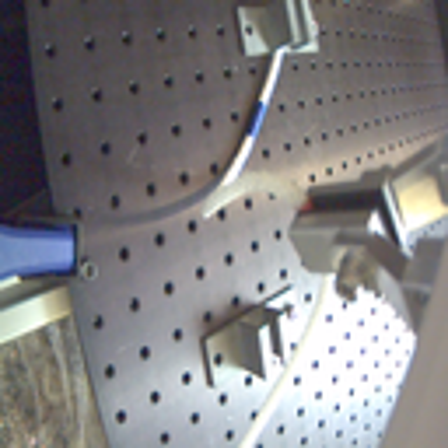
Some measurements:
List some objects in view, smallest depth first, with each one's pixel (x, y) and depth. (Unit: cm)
1. gray metal bracket: [257, 341]; 24.4 cm
2. gray metal bracket: [292, 26]; 25.7 cm
3. white cable: [246, 148]; 26.1 cm

